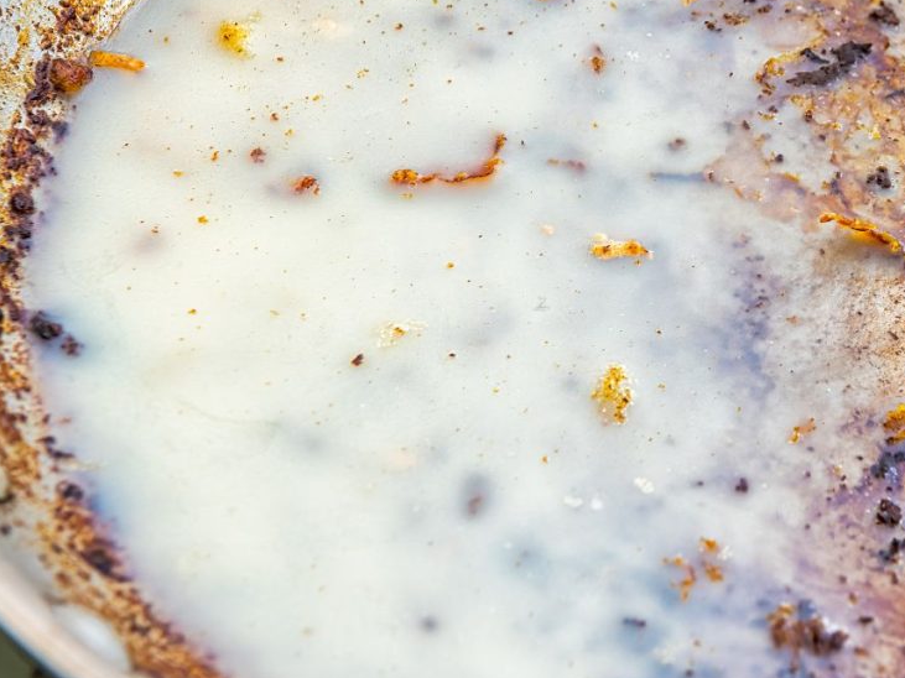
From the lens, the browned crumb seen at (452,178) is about 0.438 m away.
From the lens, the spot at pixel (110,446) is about 0.396 m away.
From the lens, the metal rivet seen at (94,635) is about 0.353 m away.
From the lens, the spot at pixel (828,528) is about 0.397 m away.
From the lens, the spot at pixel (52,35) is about 0.444 m away.
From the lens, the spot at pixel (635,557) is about 0.391 m away.
